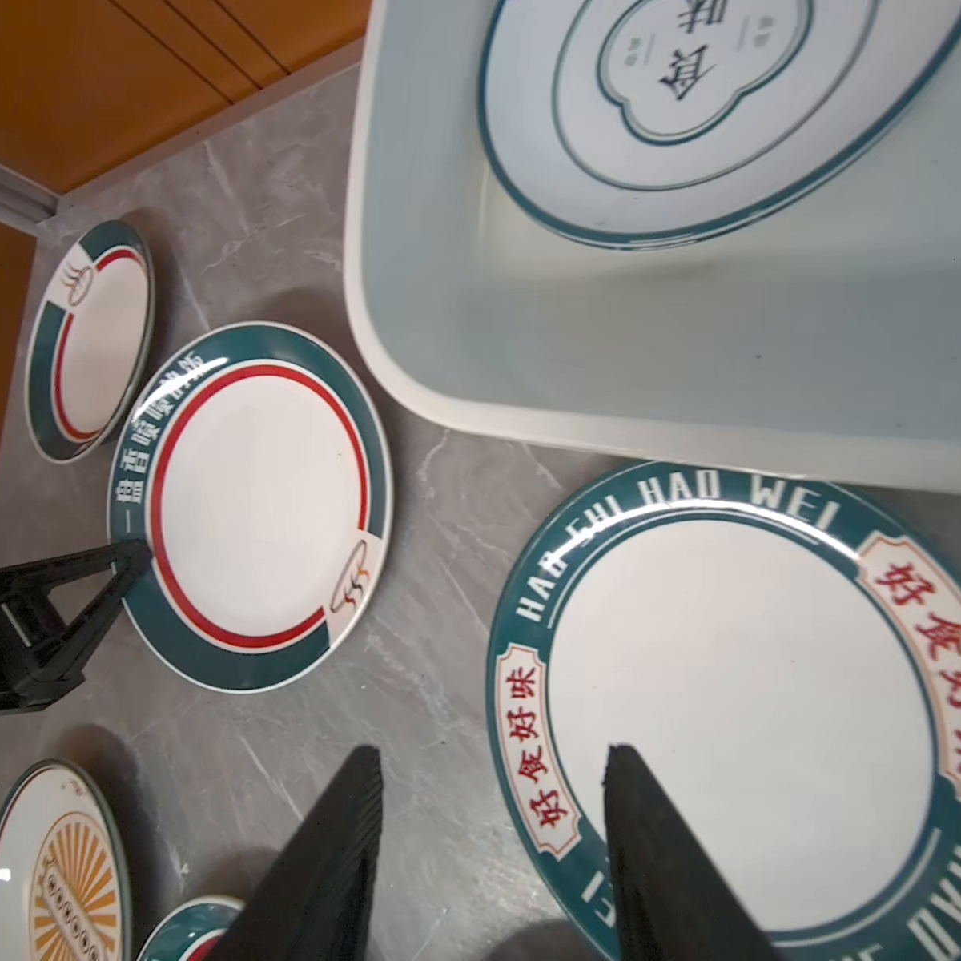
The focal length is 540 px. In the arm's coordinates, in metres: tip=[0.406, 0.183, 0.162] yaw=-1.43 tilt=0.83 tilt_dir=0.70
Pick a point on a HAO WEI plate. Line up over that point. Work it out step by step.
HAO WEI plate: at (729, 622)
Going straight down, the gripper lands at: (668, 665)
Gap right in the picture: about 0.025 m
Gap up in the picture: about 0.017 m
Picture right, in the arm's axes = (cos(yaw), sin(yaw)) = (cos(-1.43), sin(-1.43)) = (0.140, -0.990)
Picture up, in the arm's axes = (-sin(yaw), cos(yaw)) = (0.990, 0.140)
Move = gap right * picture right + gap up * picture up = 0.025 * (0.140, -0.990) + 0.017 * (0.990, 0.140) = (0.020, -0.022) m
Goal = tip + move = (0.406, 0.183) + (0.020, -0.022) = (0.426, 0.161) m
Distance to move = sqrt(0.020^2 + (-0.022)^2) = 0.030 m
Lined up already (within 0.02 m)? 0.030 >= 0.02, so no
